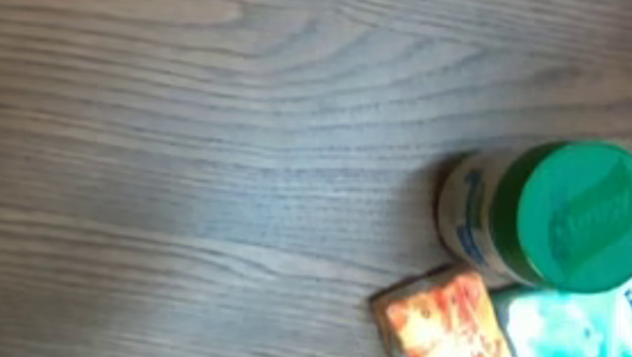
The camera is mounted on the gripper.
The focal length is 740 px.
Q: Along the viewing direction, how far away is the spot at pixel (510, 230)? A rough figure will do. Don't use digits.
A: thirty-four centimetres
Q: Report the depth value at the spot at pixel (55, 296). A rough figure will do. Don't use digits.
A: thirty-six centimetres
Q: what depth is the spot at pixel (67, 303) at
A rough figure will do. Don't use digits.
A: thirty-six centimetres
